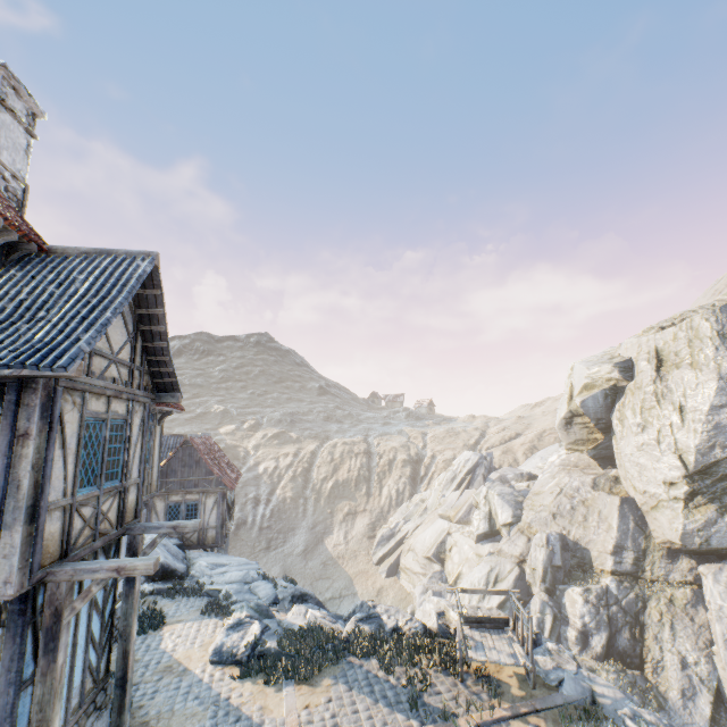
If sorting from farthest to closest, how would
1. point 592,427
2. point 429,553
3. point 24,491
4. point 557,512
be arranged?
1. point 429,553
2. point 592,427
3. point 557,512
4. point 24,491

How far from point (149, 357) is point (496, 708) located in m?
11.3

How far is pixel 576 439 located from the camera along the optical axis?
32.6 meters

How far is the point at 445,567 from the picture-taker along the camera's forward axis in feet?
105

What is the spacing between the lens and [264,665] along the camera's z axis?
31.1ft

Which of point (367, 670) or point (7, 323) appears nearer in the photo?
point (7, 323)

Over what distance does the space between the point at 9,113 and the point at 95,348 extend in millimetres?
7012

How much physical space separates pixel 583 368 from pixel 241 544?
129ft

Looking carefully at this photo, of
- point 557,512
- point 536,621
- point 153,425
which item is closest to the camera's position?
point 153,425

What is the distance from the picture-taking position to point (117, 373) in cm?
772

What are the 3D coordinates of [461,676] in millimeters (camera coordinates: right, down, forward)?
(2304, 7338, 8523)

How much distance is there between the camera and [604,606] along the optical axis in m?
22.0

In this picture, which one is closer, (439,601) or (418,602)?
(439,601)

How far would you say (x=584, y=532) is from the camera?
26.2m

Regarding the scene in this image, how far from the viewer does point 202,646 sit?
34.7 ft

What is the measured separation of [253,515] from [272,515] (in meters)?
2.21

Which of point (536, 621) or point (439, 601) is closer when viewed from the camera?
point (439, 601)

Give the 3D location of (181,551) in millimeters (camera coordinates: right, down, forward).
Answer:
(-8683, 8954, 17312)

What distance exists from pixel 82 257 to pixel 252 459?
55.7 metres

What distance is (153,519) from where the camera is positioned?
63.4ft

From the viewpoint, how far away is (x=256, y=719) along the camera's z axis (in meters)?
7.84

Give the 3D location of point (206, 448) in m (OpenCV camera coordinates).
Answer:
(-9.64, 5.19, 22.28)

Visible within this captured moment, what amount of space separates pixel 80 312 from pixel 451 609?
12.3m
